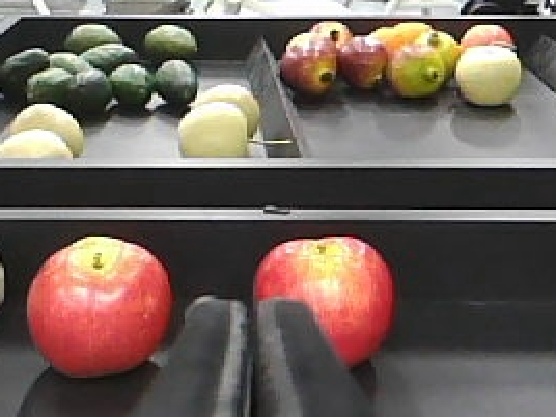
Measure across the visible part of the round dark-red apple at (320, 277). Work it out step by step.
Actual size ≈ 9.1 cm
Edge pixels: (279, 247), (388, 326)
Apparent size = √((388 - 279)² + (326 - 247)²) = 135 px
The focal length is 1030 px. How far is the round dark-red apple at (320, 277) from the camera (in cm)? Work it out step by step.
Distance = focal length × actual size / apparent size = 1030 × 9.1 / 135 = 69.4 cm
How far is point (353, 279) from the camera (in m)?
0.69
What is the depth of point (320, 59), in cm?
135.9
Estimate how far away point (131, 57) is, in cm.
144.2
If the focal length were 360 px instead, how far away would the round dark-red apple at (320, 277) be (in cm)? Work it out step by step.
Distance = focal length × actual size / apparent size = 360 × 9.1 / 135 = 24.3 cm
